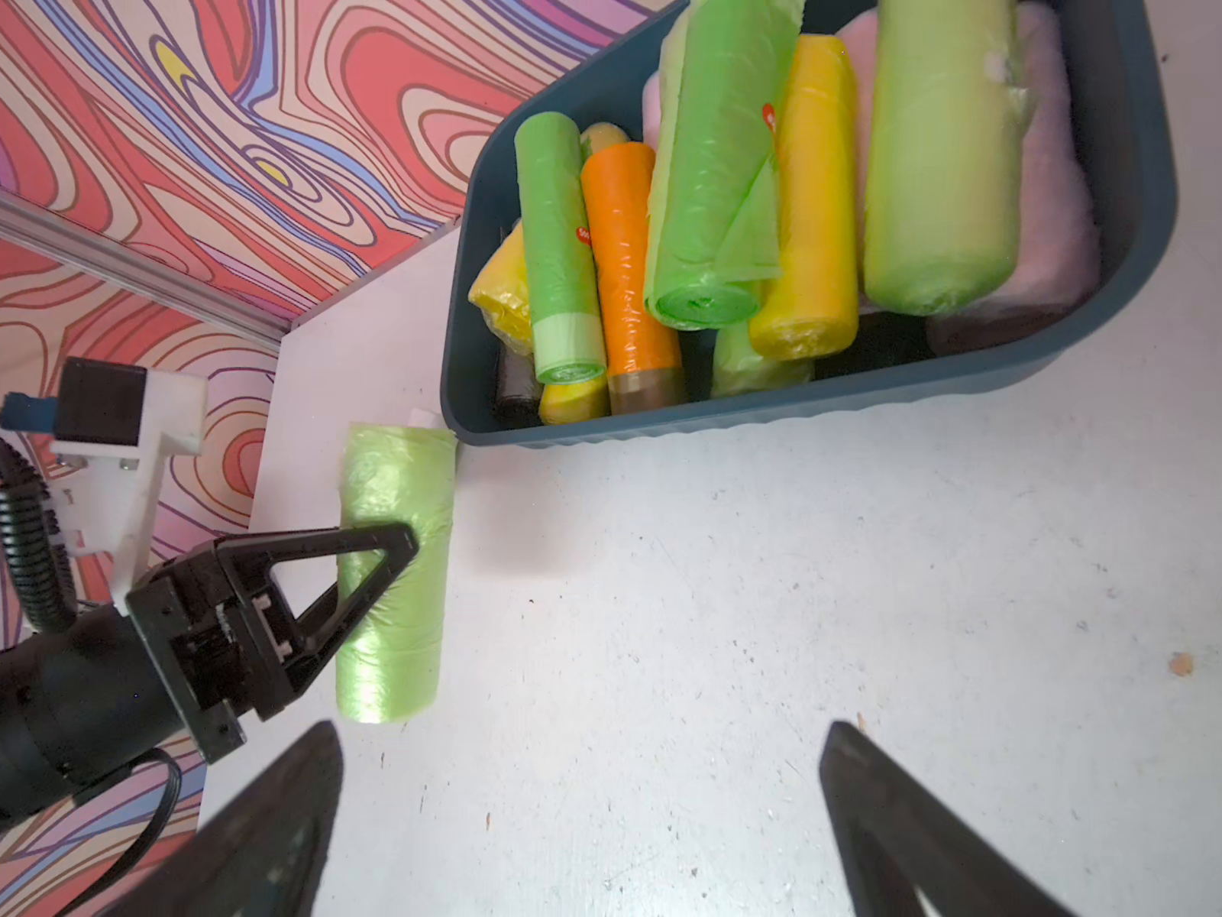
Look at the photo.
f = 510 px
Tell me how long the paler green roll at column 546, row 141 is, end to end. about 15.4 centimetres
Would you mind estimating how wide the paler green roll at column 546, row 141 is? about 3.9 centimetres
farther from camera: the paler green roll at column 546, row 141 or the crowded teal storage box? the paler green roll
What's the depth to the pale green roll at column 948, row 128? about 19.0 centimetres
